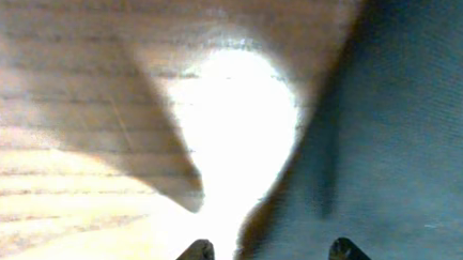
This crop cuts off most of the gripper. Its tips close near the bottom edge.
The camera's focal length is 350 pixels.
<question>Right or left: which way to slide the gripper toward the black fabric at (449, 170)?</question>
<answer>Right.</answer>
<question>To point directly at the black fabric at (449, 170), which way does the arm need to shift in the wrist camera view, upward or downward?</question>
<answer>Up.</answer>
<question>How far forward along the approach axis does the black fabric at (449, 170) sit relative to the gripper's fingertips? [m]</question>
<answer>0.015 m.</answer>
